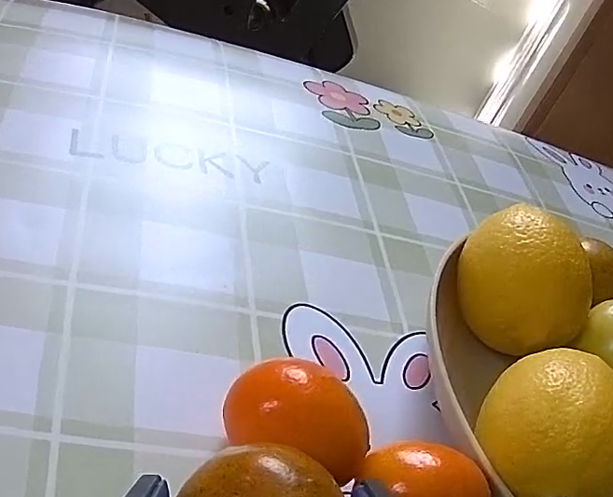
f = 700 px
1. is the camera less than 30 centimetres away from pixel (217,462)
Yes
2. is the camera less than 10 centimetres away from pixel (21,65)
No
3. is the camera less than 10 centimetres away from pixel (234,257)
No
4. is the camera less than 290 centimetres away from pixel (383,72)
Yes
5. is the camera less than 13 centimetres away from pixel (118,164)
No
6. is the camera less than 300 centimetres away from pixel (465,69)
Yes
